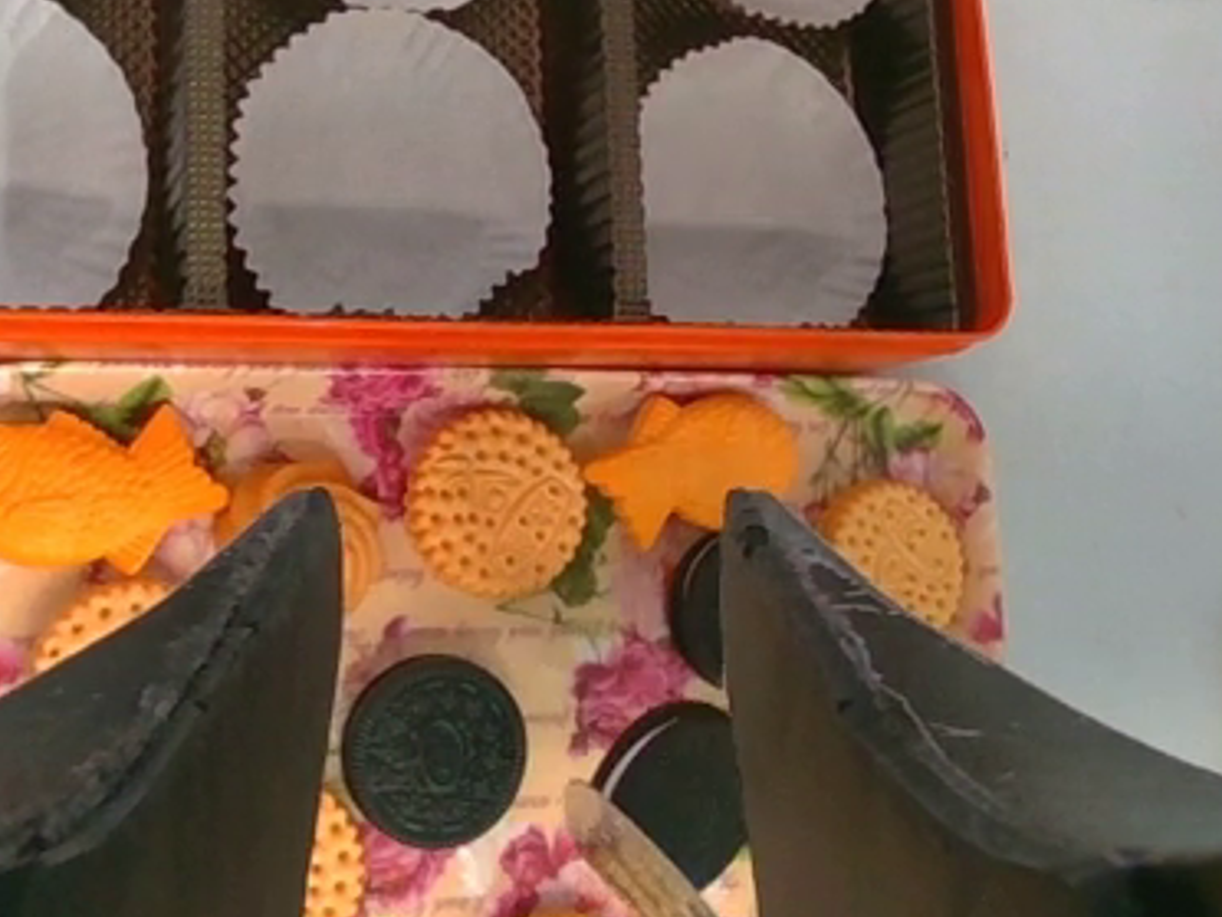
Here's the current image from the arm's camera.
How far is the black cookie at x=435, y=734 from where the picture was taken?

Measured from the camera, the black cookie at x=435, y=734 is 345 mm away.

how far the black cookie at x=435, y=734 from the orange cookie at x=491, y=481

In the real scene, the black cookie at x=435, y=734 and the orange cookie at x=491, y=481 are separated by 64 mm, point to point.

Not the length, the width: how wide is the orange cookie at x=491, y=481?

In reality, the orange cookie at x=491, y=481 is 47 mm wide.

